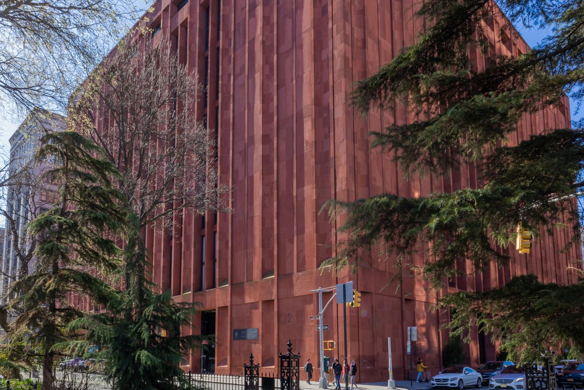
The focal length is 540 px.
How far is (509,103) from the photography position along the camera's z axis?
10.0 meters

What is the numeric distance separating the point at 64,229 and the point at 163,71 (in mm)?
18704

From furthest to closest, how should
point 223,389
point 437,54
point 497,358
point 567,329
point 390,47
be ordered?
point 497,358
point 390,47
point 223,389
point 437,54
point 567,329

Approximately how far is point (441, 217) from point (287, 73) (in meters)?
30.8

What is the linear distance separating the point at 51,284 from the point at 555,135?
477 inches

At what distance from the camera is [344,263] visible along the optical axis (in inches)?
445

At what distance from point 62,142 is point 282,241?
77.5ft

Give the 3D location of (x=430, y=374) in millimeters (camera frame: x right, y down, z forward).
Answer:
(9572, 12361, 37281)

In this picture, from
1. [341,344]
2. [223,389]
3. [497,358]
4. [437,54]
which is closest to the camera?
[437,54]

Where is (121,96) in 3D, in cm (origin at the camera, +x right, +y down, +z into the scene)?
(-865, -501, 2741)

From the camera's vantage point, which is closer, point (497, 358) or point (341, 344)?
point (341, 344)

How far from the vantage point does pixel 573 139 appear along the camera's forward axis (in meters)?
10.6

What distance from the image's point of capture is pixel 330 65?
3572 cm

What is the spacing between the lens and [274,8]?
40781mm

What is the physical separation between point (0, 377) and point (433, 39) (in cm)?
1555

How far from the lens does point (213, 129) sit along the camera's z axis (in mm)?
44500

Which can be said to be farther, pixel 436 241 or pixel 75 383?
pixel 75 383

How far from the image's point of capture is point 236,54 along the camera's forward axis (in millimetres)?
44469

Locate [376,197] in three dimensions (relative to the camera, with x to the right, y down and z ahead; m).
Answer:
(1.72, 0.06, 11.02)

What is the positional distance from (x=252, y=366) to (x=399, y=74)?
9.57m

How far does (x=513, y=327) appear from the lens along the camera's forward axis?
10.4 meters

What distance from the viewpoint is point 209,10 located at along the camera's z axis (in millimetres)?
49469

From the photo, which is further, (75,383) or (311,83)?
(311,83)
